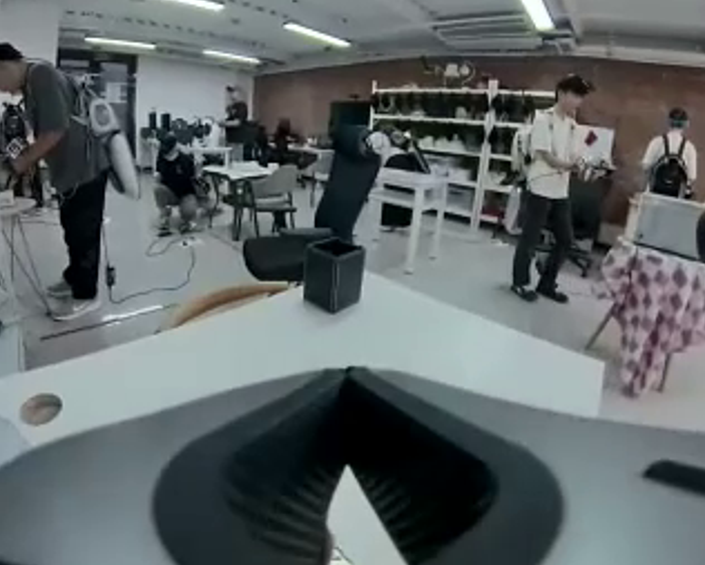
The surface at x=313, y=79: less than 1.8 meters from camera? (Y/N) N
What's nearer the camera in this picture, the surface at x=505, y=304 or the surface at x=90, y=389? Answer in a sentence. The surface at x=90, y=389 is nearer.
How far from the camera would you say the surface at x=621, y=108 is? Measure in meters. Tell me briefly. Somewhere near 2.93 meters.
